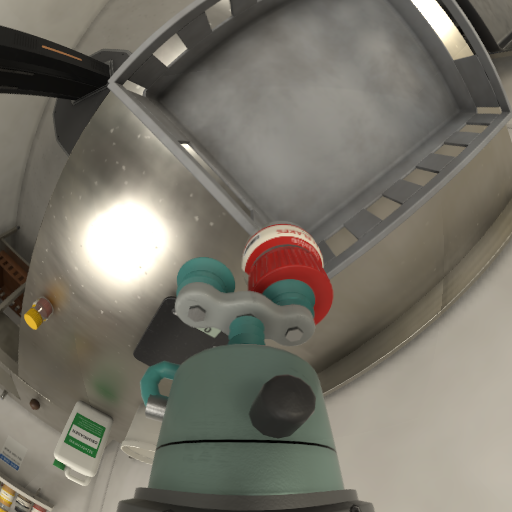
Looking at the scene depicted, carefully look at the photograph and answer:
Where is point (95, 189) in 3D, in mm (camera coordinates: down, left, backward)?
(-106, 256, -312)

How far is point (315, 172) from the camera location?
1.014 feet

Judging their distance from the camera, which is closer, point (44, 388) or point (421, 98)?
point (421, 98)

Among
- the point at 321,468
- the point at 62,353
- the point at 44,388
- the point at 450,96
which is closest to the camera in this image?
the point at 321,468

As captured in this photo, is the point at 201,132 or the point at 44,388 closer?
the point at 201,132

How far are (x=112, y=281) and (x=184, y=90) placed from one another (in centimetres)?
34.1

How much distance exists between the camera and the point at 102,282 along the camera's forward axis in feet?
1.265

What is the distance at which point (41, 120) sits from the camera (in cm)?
90.4

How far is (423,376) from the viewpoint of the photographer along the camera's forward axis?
12.77 inches

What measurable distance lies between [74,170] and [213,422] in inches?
16.59

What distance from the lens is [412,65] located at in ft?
0.747

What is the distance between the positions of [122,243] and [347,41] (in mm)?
466

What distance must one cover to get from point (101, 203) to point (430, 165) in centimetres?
47.9

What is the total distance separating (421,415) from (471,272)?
291 mm

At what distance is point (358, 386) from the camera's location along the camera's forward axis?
0.420 m

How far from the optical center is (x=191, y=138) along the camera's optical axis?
0.264 meters

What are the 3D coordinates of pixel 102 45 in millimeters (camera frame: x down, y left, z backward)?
(-1180, 860, -764)

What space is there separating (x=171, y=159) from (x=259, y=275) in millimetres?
253

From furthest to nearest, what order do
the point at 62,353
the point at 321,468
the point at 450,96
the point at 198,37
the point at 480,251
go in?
the point at 62,353 → the point at 480,251 → the point at 450,96 → the point at 198,37 → the point at 321,468

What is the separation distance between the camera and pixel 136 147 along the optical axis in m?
0.290

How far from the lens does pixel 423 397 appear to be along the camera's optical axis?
29.6 centimetres

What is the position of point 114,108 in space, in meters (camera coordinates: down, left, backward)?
(-0.216, 0.207, -0.261)
